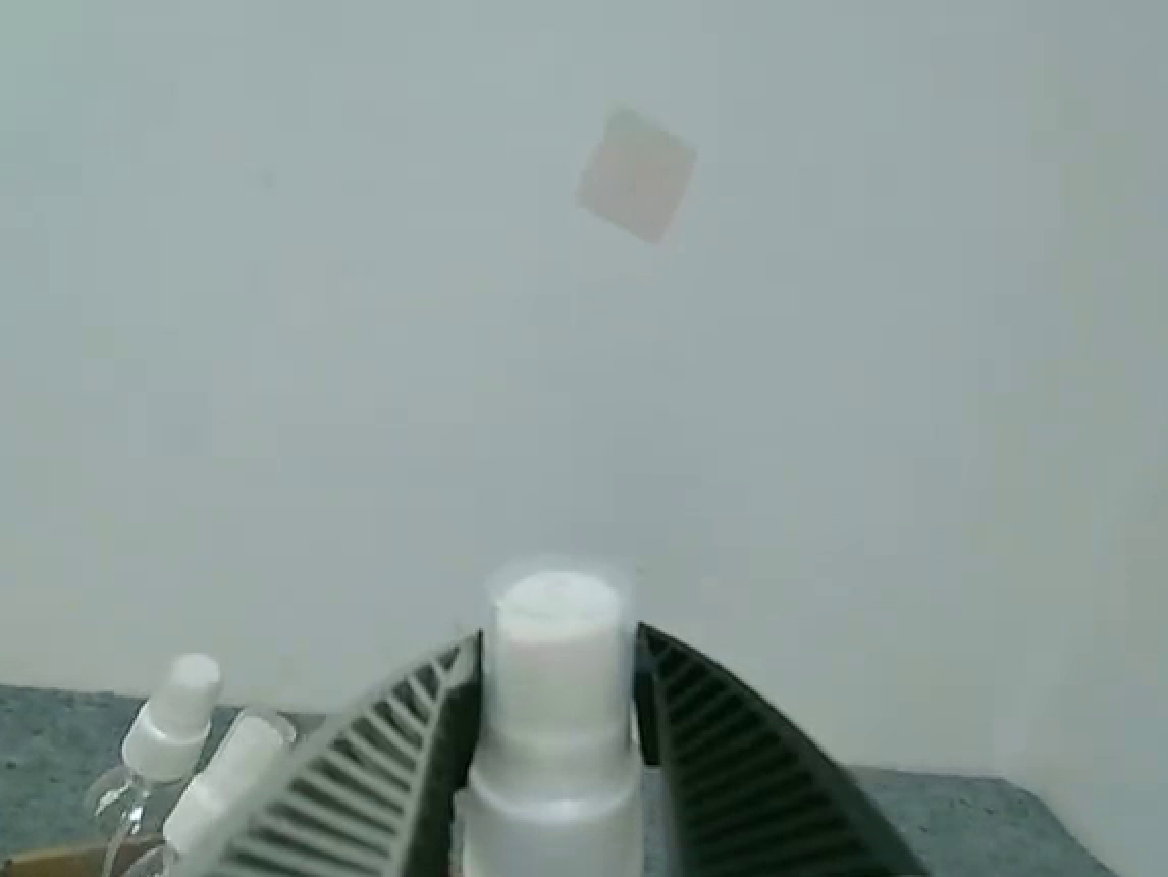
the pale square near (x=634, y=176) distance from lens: 52 centimeters
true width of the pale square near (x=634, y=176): 6 centimeters
